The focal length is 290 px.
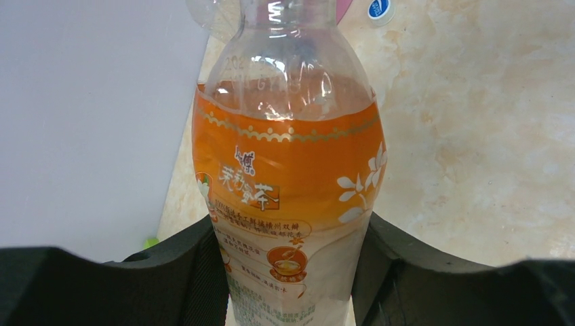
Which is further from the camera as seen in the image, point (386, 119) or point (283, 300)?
point (386, 119)

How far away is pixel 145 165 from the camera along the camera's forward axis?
1.994 ft

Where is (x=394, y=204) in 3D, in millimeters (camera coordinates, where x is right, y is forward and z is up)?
(112, 319, -45)

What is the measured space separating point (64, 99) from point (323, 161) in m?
0.576

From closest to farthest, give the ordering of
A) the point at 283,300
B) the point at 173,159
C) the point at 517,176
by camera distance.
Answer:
the point at 283,300 < the point at 517,176 < the point at 173,159

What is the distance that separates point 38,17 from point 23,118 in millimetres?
154

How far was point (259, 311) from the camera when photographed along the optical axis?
10.6cm

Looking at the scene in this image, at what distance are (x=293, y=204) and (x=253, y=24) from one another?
4.7 cm

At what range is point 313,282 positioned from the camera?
0.092 meters

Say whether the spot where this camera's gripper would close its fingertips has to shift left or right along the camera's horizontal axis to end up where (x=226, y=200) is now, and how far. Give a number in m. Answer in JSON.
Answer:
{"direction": "left", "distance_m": 0.018}

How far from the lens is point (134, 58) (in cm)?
54.2

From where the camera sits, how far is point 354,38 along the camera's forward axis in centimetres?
38.3

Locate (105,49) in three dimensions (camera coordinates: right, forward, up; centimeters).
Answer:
(-32.6, 50.5, 19.8)

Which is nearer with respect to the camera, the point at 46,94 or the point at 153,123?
the point at 46,94

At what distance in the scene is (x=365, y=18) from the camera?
1.237 feet

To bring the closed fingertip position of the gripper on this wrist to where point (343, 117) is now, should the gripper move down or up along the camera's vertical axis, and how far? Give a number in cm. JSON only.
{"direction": "up", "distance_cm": 3.0}

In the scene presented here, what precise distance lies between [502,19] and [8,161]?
682 mm

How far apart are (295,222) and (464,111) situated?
27.8 centimetres

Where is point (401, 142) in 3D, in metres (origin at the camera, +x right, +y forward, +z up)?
(0.121, 0.324, 0.023)

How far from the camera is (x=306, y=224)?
0.077m

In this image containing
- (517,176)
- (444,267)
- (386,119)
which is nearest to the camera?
(444,267)

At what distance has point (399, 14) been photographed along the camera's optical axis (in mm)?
346

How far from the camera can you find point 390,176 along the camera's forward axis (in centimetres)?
32.6

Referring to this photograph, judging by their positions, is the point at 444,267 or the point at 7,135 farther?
the point at 7,135

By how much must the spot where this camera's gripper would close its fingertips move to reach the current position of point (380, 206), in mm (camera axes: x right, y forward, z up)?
(100, 181, -29)

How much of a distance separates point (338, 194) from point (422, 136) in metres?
0.270

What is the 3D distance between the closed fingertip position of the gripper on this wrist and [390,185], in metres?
0.207
